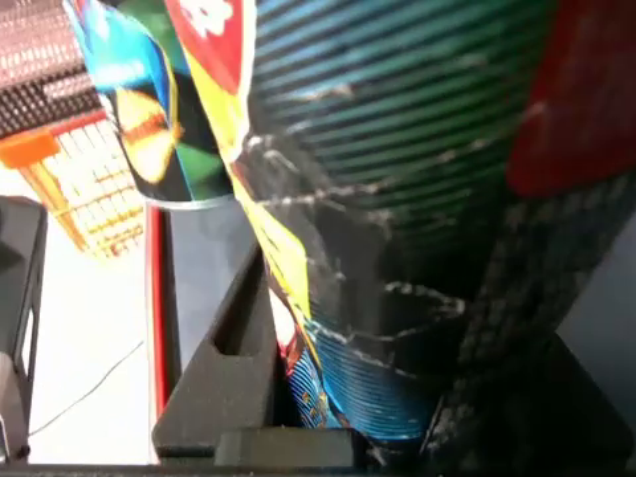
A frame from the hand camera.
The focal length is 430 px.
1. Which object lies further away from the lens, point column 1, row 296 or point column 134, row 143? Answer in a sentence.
Seen from the camera, of point column 1, row 296 and point column 134, row 143 the further one is point column 1, row 296.
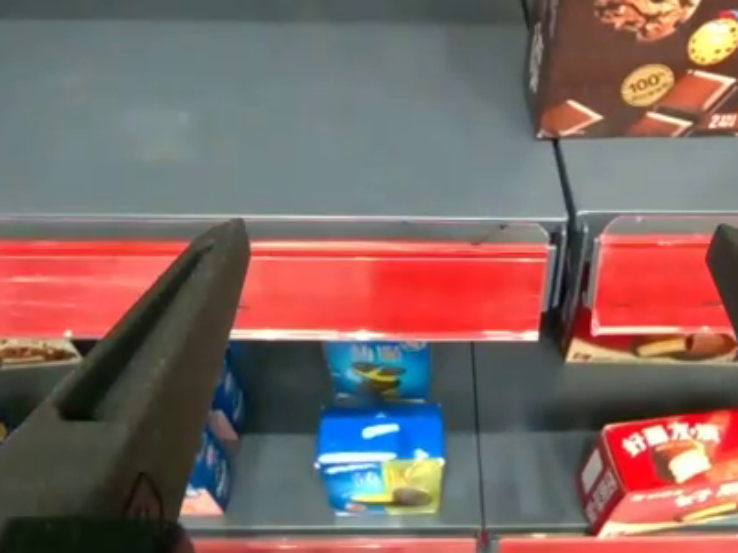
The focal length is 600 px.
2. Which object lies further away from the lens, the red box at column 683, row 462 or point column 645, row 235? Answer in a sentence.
Seen from the camera, of the red box at column 683, row 462 and point column 645, row 235 the further one is the red box at column 683, row 462.
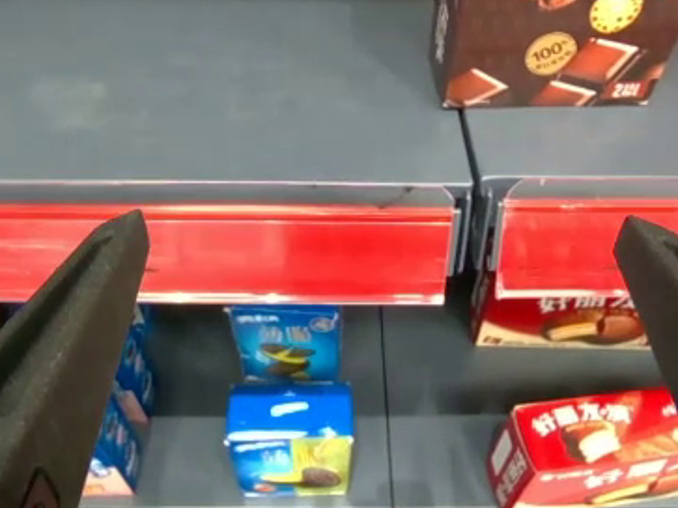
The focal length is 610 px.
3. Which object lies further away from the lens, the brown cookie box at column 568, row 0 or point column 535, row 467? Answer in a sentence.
Seen from the camera, of the brown cookie box at column 568, row 0 and point column 535, row 467 the further one is point column 535, row 467.
